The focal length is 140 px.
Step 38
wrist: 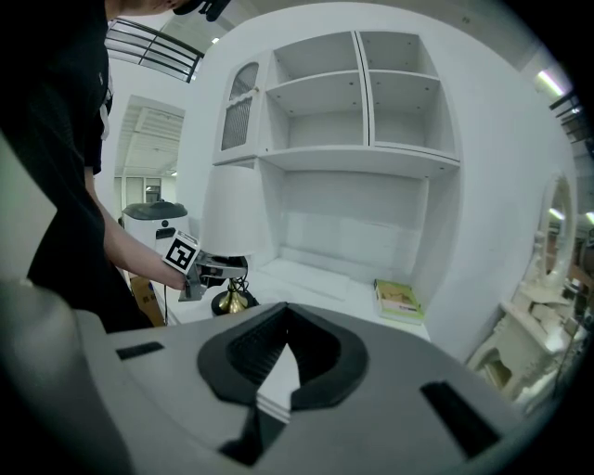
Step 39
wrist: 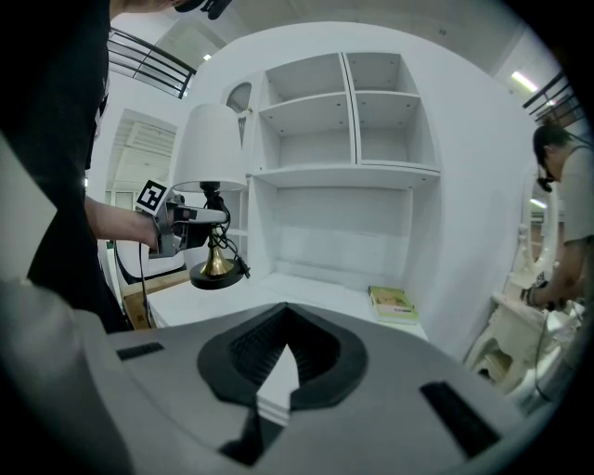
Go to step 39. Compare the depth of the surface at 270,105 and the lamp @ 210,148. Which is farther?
the surface at 270,105

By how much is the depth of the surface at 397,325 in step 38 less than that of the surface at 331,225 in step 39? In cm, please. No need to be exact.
34cm

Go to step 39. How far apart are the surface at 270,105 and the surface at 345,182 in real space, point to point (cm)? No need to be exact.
48cm

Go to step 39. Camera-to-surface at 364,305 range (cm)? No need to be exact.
51cm

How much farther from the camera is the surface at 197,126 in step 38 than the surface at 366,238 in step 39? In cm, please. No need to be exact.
37cm

